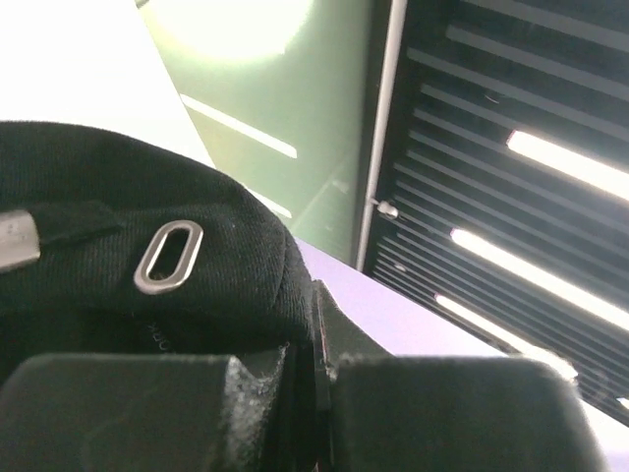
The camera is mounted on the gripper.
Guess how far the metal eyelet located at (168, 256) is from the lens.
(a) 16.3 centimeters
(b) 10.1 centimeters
b
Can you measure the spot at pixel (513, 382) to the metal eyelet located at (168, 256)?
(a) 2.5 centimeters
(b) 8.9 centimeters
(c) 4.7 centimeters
b
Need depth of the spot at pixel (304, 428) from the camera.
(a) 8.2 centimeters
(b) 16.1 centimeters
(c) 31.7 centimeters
a
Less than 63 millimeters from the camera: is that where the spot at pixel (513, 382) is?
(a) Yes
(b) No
a
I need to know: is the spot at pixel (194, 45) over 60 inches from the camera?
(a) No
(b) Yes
a
